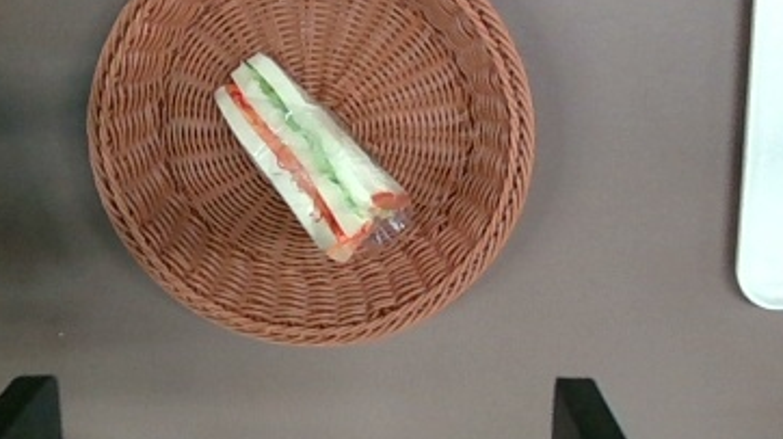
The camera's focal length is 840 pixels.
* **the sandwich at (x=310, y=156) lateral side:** left
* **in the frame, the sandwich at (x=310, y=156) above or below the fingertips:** above
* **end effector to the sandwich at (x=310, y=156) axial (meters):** 0.348
